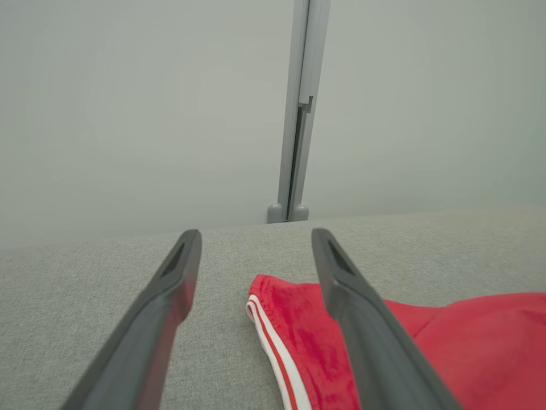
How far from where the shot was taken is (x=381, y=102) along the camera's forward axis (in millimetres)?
667

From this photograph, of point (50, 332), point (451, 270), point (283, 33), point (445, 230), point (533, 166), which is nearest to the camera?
point (50, 332)

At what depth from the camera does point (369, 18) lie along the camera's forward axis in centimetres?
57.8

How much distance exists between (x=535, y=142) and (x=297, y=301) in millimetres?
1019

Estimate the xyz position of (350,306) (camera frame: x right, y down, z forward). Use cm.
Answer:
(2.1, 2.7, 7.4)

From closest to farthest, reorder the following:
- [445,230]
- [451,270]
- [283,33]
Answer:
1. [451,270]
2. [445,230]
3. [283,33]

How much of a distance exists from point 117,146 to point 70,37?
20.5cm

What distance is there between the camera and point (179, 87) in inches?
22.19

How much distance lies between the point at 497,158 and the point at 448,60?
367 millimetres

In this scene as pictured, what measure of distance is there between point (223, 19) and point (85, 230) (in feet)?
1.835

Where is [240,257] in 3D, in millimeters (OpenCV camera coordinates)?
(-36, 61, 322)

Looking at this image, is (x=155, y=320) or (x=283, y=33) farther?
(x=283, y=33)

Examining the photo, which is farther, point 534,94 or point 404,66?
point 534,94

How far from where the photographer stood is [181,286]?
78 millimetres

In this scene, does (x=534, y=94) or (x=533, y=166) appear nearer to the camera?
(x=534, y=94)

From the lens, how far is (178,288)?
7.7cm

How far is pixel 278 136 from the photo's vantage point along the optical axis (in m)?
0.662

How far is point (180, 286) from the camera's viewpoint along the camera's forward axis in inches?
3.06

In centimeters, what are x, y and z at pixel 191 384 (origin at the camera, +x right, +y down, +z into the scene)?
(-5.5, 12.3, 18.2)

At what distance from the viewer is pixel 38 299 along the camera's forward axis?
24.7 centimetres

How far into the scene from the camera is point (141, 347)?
0.061 m

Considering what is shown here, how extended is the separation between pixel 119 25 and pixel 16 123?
0.280 metres

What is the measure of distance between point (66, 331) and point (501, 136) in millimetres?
1047
